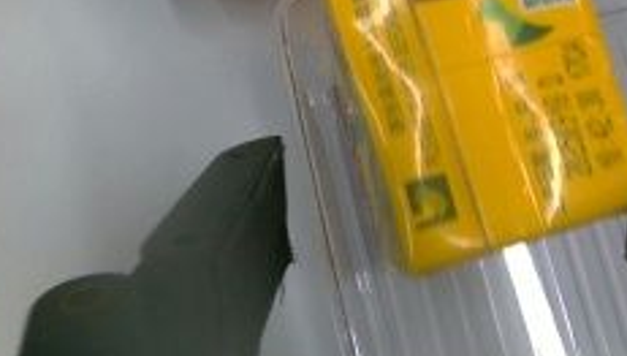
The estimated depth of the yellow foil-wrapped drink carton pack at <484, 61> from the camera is 101 mm.
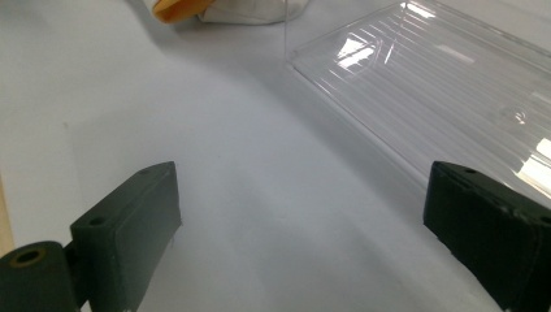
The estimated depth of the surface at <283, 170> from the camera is 149 mm.
